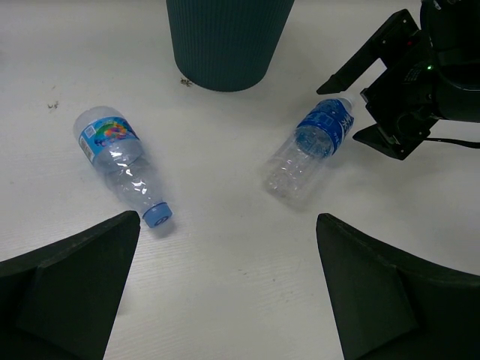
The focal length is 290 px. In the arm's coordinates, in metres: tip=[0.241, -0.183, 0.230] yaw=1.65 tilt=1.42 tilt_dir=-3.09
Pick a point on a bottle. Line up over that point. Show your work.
Bottle: pixel (109, 142)
Where the gripper would land: (200, 294)
Gap right in the image ≈ -0.120 m
Gap up in the image ≈ 0.151 m
Image right, in the arm's axes = (cos(yaw), sin(yaw)) = (cos(1.65), sin(1.65)) = (-0.079, 0.997)
Image up, in the arm's axes = (-sin(yaw), cos(yaw)) = (-0.997, -0.079)
Move = gap right × image right + gap up × image up = -0.120 × (-0.079, 0.997) + 0.151 × (-0.997, -0.079) = (-0.141, -0.132) m
New position = tip + move = (0.241, -0.183) + (-0.141, -0.132) = (0.100, -0.315) m
Distance to move = √((-0.141)² + (-0.132)²) = 0.193 m
Lined up before the move (within 0.02 m)? 0.193 ≥ 0.02, so no
